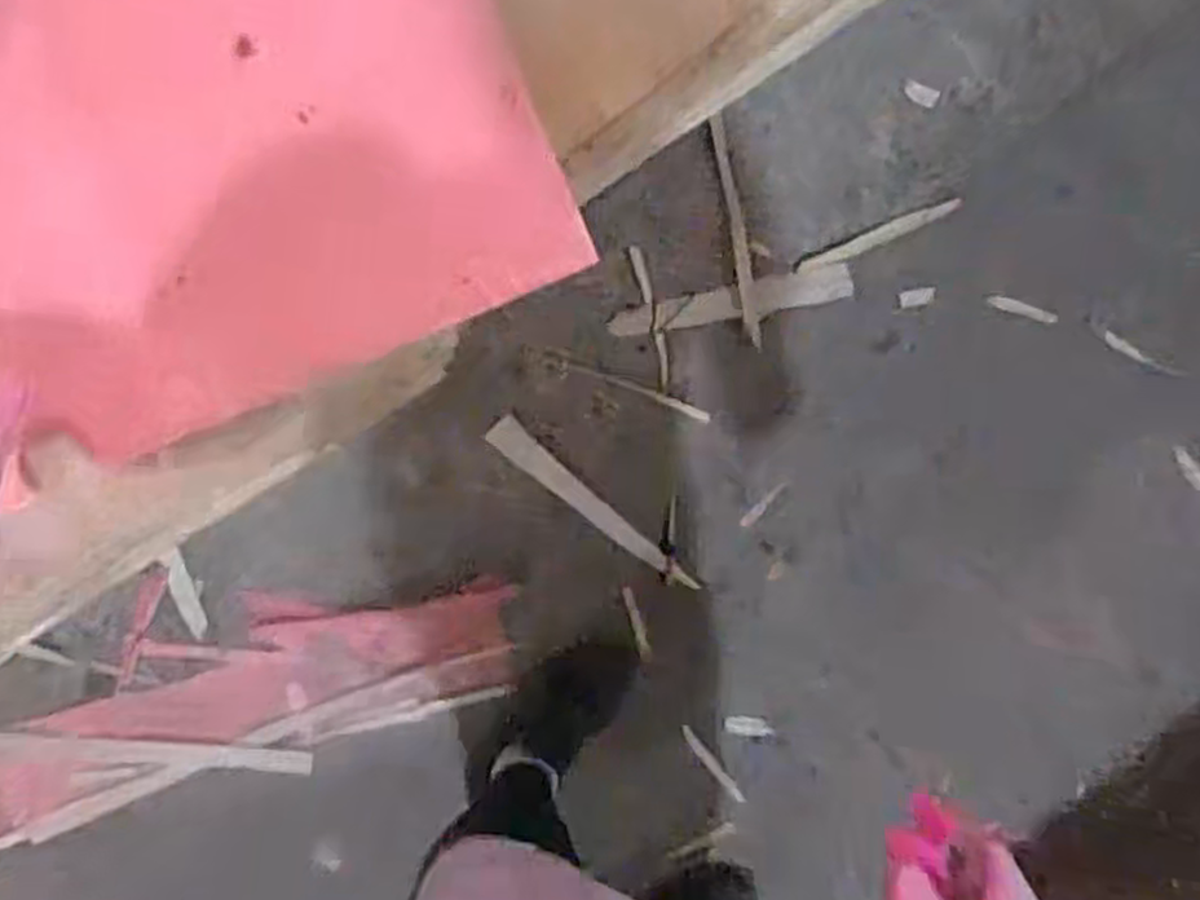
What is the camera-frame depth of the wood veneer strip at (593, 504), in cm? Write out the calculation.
Edge pixels: (496, 420), (687, 588)
Actual size parallel to the image plane ≈ 34.9 cm
Size in pixels = √((687 − 496)² + (588 − 420)²) = 254 px
Focal length ≈ 970 px
Depth = focal length × actual size ÷ size in pixels = 970 × 34.9 ÷ 254 = 133.3 cm
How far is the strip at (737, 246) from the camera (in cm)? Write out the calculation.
Edge pixels: (715, 113), (756, 348)
Actual size parallel to the image plane ≈ 32.8 cm
Size in pixels = √((756 − 715)² + (348 − 113)²) = 239 px
Depth = focal length × actual size ÷ size in pixels = 970 × 32.8 ÷ 239 = 133.1 cm
